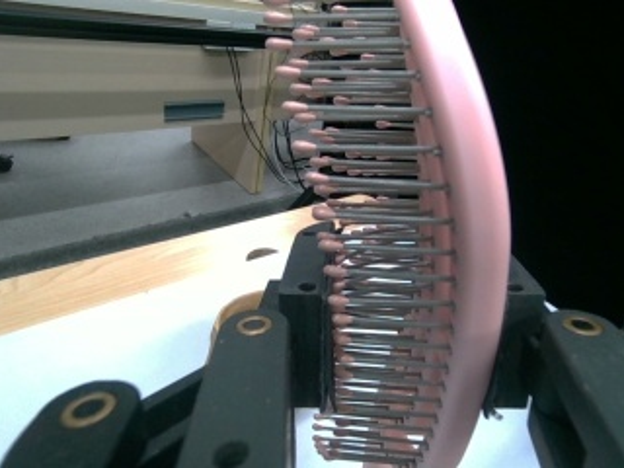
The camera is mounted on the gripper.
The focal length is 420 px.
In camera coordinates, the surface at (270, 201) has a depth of one hundred seventy-nine centimetres.
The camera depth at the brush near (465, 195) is seven centimetres.
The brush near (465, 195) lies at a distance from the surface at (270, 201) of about one hundred seventy-four centimetres.
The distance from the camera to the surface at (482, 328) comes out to seven centimetres.
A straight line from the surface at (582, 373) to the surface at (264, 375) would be five centimetres long.
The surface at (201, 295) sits forty-three centimetres from the camera.
